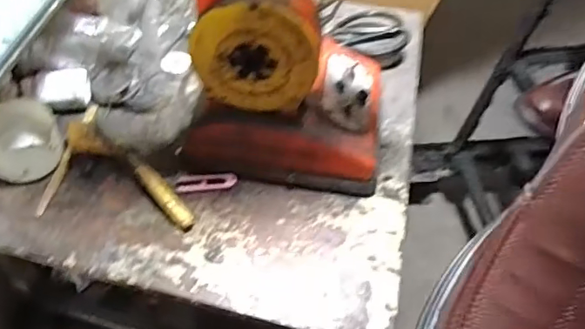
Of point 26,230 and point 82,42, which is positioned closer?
point 26,230

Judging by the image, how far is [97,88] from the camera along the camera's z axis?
670mm

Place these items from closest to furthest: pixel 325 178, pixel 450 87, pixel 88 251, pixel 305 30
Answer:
pixel 305 30
pixel 88 251
pixel 325 178
pixel 450 87

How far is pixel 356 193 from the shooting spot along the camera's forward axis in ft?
2.011

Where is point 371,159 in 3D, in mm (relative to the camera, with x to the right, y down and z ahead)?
(84, -5, 592)

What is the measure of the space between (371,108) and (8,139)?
0.435 metres

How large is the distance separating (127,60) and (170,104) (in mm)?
88

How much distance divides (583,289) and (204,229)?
0.399 meters

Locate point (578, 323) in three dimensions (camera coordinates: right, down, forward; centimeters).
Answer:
(12.1, 6.9, 24.2)

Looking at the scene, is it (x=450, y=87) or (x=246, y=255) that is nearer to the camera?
(x=246, y=255)

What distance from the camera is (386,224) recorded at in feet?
1.967

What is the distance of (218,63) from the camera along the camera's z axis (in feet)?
1.688

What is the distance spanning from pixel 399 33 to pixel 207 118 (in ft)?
1.065

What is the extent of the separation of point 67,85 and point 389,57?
0.456 metres

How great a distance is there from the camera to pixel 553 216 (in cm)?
24.8

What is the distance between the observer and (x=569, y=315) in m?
0.243

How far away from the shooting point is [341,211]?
60.5cm

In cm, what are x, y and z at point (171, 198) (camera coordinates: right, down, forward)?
(-14.1, 4.0, 56.6)

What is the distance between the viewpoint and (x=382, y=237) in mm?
590

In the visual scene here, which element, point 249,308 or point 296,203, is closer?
point 249,308

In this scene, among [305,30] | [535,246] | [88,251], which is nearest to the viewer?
[535,246]

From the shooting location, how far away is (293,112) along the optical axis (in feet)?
1.836

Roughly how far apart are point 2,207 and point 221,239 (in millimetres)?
267
